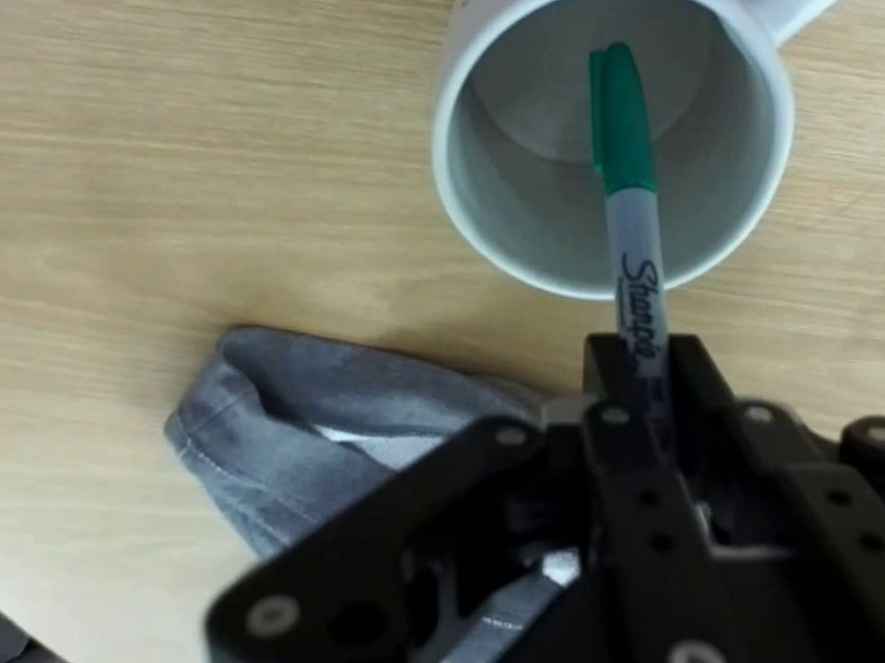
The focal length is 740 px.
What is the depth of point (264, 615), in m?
0.08
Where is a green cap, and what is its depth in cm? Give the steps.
Position in the image: (619, 118)
Endpoints: (591, 122), (647, 116)
Apparent size = sqrt((647 - 591)^2 + (122 - 116)^2) = 56 px
Physical size ≈ 1.5 cm
Distance = focal length * physical size / apparent size = 740 * 1.5 / 56 = 19.8 cm
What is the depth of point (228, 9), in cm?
26.2
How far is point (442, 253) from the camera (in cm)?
31.5
